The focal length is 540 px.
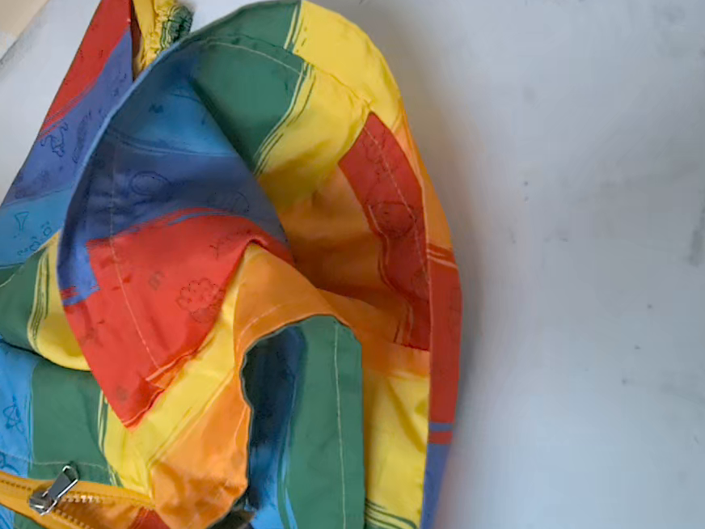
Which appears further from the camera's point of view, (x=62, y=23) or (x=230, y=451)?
(x=62, y=23)

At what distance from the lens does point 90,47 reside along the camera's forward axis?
0.395 metres

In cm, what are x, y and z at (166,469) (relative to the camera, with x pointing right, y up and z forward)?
(-7.4, -7.6, 20.8)

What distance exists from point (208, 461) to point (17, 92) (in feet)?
1.477

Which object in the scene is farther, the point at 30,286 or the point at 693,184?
the point at 30,286

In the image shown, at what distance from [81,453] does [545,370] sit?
21.4cm

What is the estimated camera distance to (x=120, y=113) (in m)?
0.208

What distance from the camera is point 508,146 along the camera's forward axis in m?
0.211

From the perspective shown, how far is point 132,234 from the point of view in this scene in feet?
0.673

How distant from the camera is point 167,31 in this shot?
1.152 ft

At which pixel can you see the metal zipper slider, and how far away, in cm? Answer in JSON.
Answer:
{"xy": [55, 488], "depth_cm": 25.7}

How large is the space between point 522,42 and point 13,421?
28.9cm

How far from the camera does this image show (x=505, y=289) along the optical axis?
20.3 cm

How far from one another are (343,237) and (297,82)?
0.063m

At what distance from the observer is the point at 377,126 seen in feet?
0.700

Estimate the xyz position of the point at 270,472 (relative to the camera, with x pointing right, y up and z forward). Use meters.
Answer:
(-0.030, -0.071, 0.193)

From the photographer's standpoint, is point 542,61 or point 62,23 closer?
point 542,61

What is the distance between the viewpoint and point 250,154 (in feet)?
0.772
